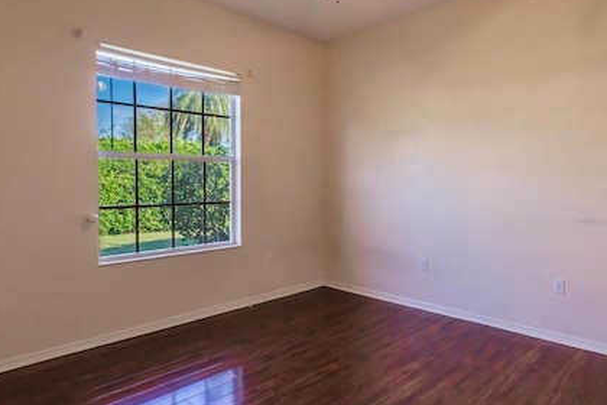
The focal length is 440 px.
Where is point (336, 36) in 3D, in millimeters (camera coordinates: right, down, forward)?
(366, -1791, 4629)

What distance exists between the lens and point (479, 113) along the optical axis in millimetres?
3521

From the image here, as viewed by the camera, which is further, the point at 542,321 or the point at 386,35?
the point at 386,35

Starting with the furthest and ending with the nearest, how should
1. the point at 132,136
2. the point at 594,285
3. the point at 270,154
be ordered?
the point at 270,154
the point at 132,136
the point at 594,285

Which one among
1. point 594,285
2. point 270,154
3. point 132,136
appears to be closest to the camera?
point 594,285

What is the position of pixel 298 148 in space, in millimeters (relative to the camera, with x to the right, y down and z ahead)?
(-33, -584, 4667)

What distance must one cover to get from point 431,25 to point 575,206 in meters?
2.00

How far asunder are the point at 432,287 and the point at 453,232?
1.85ft

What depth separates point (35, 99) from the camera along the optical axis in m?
3.07

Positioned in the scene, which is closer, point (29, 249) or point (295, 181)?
point (29, 249)

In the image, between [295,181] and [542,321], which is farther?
[295,181]

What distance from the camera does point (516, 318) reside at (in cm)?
338

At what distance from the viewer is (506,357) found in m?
2.92

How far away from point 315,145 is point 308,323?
1975 mm

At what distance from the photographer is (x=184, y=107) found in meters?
3.90

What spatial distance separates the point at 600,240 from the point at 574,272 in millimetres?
306

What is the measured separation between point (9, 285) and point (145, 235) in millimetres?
940

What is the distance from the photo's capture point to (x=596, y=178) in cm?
289

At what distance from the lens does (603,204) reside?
9.40ft

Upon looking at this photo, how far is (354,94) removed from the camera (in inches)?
179

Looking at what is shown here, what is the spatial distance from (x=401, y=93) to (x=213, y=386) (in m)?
2.95

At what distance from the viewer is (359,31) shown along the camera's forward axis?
4.42m

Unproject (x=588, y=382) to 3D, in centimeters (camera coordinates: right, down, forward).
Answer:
(175, 110, 253)
